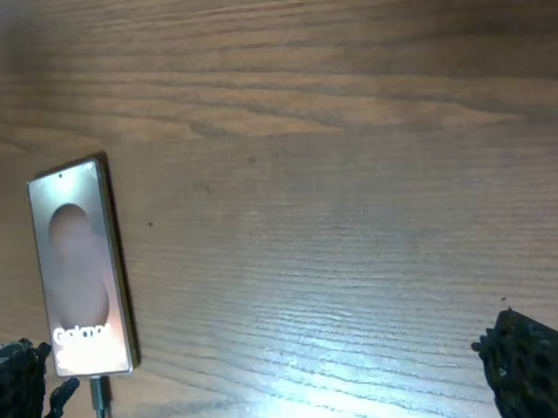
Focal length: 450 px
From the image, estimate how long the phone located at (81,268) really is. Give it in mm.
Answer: 164
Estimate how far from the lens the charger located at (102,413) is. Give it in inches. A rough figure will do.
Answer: 13
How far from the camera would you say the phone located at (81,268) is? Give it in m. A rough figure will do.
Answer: 0.34
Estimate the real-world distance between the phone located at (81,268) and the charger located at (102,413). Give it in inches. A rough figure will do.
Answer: 4
